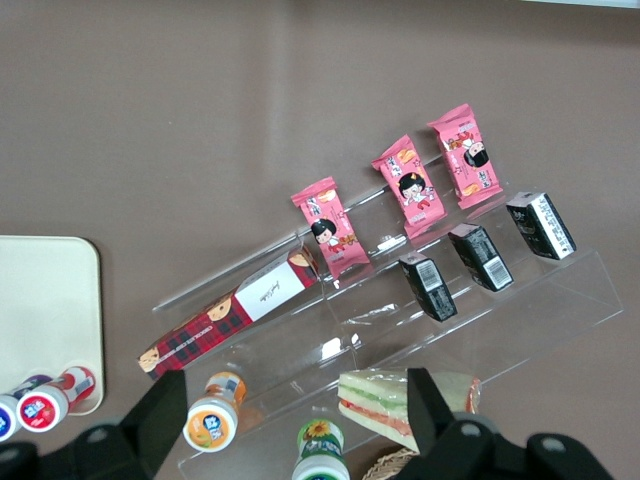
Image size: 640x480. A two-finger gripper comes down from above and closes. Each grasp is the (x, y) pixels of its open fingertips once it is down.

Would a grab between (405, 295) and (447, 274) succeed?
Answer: Yes

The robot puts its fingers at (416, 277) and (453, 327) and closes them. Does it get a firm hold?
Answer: No

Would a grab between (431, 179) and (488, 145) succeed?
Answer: Yes

